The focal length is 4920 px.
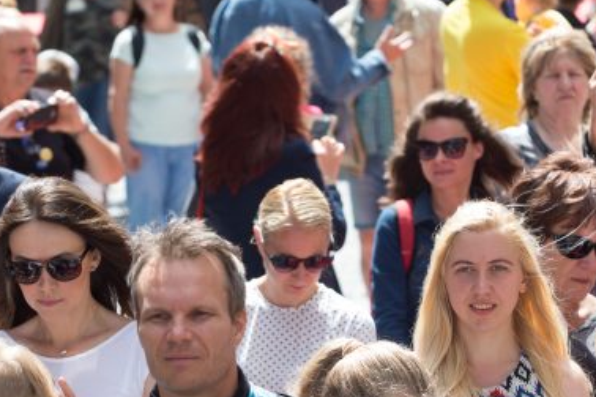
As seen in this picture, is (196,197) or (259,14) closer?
(196,197)

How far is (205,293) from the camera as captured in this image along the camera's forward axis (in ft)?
32.6

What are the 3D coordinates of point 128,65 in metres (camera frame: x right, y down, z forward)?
(-0.84, -0.66, 24.31)

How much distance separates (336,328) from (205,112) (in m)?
3.61

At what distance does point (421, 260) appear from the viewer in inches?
626

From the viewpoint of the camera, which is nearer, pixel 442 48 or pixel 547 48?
pixel 547 48

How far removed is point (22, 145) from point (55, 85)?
1884 millimetres

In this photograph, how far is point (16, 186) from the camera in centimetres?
1571

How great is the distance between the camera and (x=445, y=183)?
1628 cm

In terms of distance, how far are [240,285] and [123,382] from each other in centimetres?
324

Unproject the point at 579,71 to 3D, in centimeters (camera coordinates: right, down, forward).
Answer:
(107, -48, 1861)

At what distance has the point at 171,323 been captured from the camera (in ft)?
32.4

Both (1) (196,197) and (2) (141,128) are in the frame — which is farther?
(2) (141,128)

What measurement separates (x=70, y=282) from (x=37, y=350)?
0.22 meters

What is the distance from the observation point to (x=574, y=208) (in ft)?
48.0

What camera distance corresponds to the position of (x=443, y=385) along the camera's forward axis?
12.8 metres

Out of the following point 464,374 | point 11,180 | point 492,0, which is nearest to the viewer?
point 464,374

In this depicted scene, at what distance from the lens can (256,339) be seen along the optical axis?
15.1m

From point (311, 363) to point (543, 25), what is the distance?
455 inches

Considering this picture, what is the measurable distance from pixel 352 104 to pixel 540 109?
5372 millimetres

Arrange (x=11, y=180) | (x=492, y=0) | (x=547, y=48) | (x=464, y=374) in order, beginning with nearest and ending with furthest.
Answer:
(x=464, y=374) → (x=11, y=180) → (x=547, y=48) → (x=492, y=0)

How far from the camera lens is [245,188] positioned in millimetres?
18220

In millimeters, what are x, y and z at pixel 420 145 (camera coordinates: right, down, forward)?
(407, -176, 16362)
